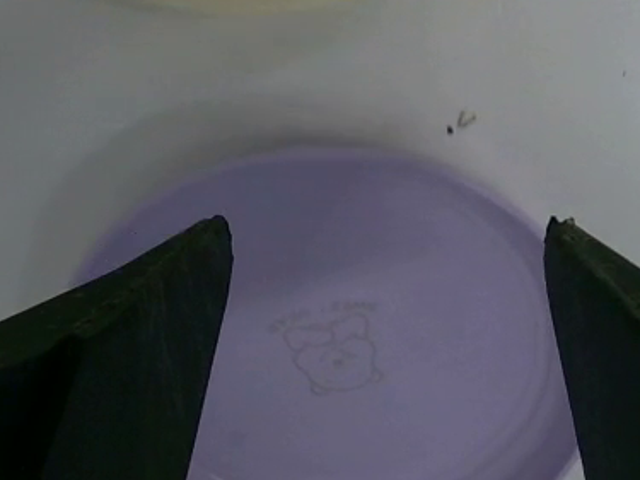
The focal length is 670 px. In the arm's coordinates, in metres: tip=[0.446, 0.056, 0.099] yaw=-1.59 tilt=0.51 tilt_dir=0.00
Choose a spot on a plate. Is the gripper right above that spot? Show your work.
Plate: at (384, 421)
Going straight down, the gripper lands at: (396, 120)
Error right in the picture ≈ -0.007 m
Error up in the picture ≈ -0.135 m
Picture right, in the arm's axes = (cos(yaw), sin(yaw)) = (cos(-1.59), sin(-1.59)) = (-0.019, -1.000)
Picture up, in the arm's axes = (-sin(yaw), cos(yaw)) = (1.000, -0.019)
Move = error right × picture right + error up × picture up = -0.007 × (-0.019, -1.000) + (-0.135) × (1.000, -0.019) = (-0.135, 0.010) m
Target = tip + move = (0.446, 0.056) + (-0.135, 0.010) = (0.311, 0.066) m
Distance to move = √((-0.135)² + 0.010²) = 0.135 m
Lined up (within 0.02 m)? 0.135 ≥ 0.02, so no
